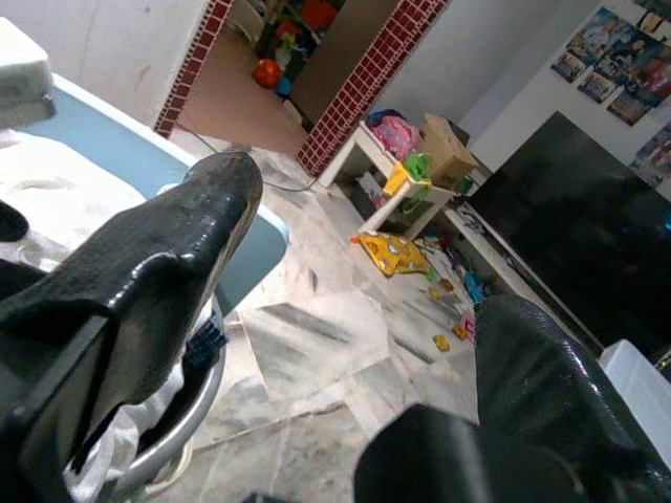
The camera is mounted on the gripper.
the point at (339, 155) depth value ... 1.895 m
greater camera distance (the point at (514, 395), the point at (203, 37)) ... the point at (203, 37)
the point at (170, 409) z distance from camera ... 0.310 m
